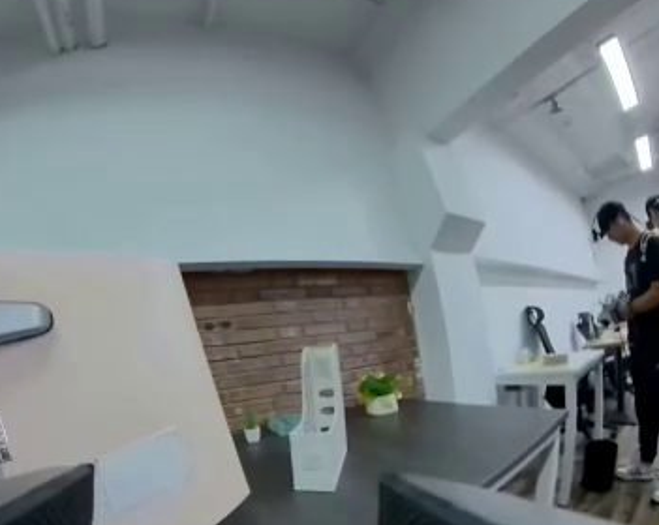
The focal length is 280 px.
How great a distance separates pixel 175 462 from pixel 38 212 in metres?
1.091

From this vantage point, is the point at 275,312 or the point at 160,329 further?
the point at 275,312

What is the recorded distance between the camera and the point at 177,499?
175 millimetres

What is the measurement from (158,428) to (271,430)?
87.9 centimetres

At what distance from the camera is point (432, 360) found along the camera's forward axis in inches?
60.63

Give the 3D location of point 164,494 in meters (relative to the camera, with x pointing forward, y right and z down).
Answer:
(0.167, -0.136, 0.207)

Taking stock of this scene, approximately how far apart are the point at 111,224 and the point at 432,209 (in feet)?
4.948

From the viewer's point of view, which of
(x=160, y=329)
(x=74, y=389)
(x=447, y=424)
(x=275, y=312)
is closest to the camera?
(x=74, y=389)

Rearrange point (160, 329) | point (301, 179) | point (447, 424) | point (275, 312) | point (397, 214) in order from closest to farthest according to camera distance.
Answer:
point (160, 329) → point (447, 424) → point (275, 312) → point (301, 179) → point (397, 214)

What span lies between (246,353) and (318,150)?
3.531ft

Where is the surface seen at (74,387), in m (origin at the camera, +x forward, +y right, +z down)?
(0.146, -0.197, 0.092)

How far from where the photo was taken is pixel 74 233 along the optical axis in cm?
74.0

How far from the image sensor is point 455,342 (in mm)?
1508

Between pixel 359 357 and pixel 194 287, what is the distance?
84.5 cm

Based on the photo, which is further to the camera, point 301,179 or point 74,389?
point 301,179

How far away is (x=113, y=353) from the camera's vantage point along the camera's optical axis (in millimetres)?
191

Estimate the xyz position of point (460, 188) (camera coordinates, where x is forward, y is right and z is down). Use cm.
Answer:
(171.3, 76.3, -43.7)

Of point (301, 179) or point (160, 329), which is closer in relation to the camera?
point (160, 329)

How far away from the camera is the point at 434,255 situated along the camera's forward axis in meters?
1.625

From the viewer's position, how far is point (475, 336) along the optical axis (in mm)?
1621

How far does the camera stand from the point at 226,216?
1.084 metres

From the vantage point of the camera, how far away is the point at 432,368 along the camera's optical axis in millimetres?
1535

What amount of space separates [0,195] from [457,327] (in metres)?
2.195
